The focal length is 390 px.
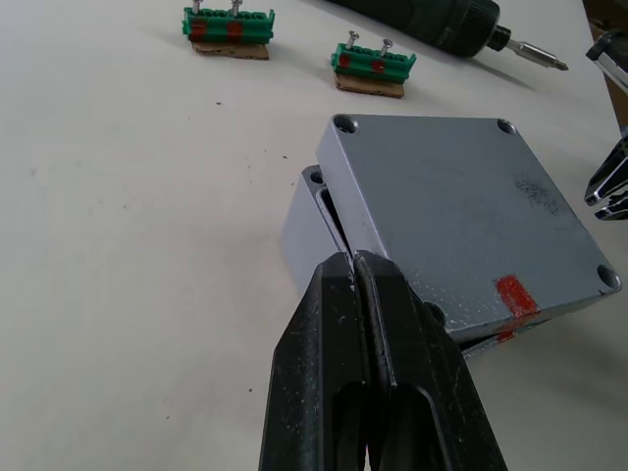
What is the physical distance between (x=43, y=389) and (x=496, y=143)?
0.531 ft

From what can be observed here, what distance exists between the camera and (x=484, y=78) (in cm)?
27.2

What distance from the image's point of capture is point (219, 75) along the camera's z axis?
20.0cm

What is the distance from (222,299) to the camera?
0.137m

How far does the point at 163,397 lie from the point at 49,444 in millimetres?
30

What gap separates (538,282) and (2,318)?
15.8cm

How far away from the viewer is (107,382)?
4.50 inches

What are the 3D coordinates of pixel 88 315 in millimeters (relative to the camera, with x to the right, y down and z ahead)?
(-73, 26, 123)

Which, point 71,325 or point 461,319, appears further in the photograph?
point 71,325

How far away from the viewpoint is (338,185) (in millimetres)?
111

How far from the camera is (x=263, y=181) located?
17.0 centimetres

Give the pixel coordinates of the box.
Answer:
(311,227)

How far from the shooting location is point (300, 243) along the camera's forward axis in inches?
5.07

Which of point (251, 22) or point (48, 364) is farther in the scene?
point (251, 22)

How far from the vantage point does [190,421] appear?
0.115m

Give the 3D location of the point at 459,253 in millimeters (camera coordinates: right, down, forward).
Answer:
(39, 5, 104)

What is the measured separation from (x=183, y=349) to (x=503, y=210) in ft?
0.361

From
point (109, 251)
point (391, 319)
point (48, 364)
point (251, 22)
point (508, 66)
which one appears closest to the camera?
point (391, 319)
